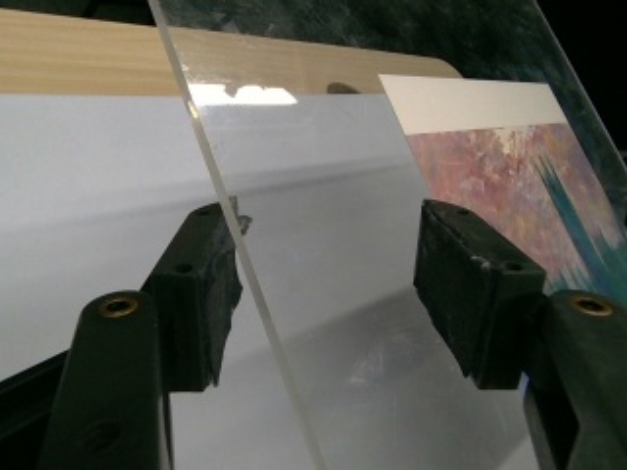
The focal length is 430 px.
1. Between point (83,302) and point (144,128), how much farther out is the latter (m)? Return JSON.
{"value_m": 0.068}
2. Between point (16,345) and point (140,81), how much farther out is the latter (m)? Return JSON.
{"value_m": 0.138}
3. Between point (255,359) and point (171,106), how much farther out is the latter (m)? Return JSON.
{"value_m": 0.066}
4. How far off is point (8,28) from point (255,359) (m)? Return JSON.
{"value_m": 0.264}
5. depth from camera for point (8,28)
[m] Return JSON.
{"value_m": 0.265}
